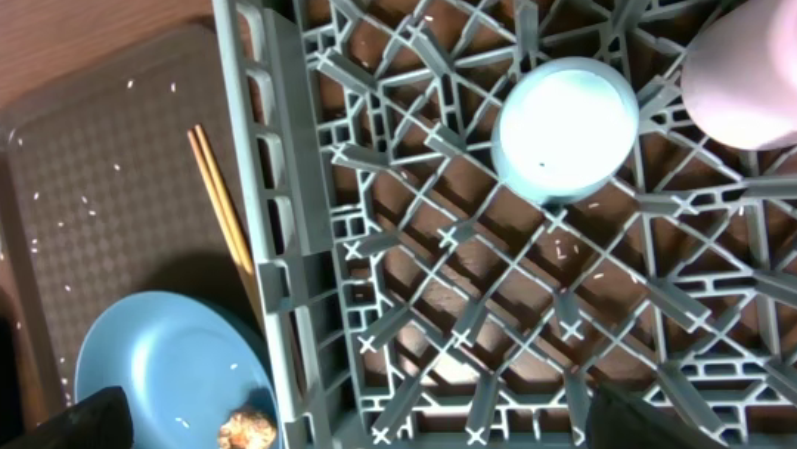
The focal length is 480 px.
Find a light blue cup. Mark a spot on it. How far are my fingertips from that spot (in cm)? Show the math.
Where the fingertips would meet: pixel (362, 426), depth: about 9.5 cm
Light blue cup: pixel (566, 127), depth: about 20.7 cm
Ahead = object depth - fingertip depth = 20.7 - 9.5 = 11.2 cm
Right of the fingertips: about 8.8 cm
Down from the fingertips: about -8.8 cm
Distance = sqrt(ahead^2 + right^2 + down^2) = sqrt(11.2^2 + 8.8^2 + (-8.8)^2) = 16.7 cm
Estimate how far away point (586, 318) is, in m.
0.296
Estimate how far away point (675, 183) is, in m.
0.280
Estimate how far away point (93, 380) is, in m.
0.404
